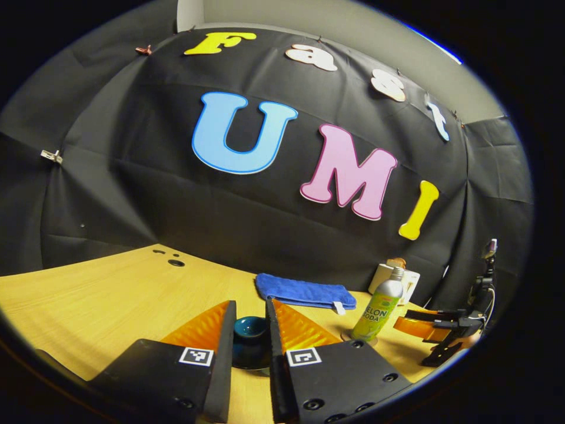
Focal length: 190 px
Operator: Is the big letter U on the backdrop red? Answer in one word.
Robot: No
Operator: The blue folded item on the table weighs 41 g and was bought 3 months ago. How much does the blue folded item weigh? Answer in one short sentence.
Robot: The blue folded item weighs 41 g.
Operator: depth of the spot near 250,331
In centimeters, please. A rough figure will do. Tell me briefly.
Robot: Around 11cm.
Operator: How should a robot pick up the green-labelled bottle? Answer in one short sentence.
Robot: Grip it gently around the body and keep it upright.
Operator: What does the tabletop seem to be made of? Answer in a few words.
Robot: Light-coloured wood or wood laminate.
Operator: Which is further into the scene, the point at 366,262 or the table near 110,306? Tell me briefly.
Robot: the point at 366,262
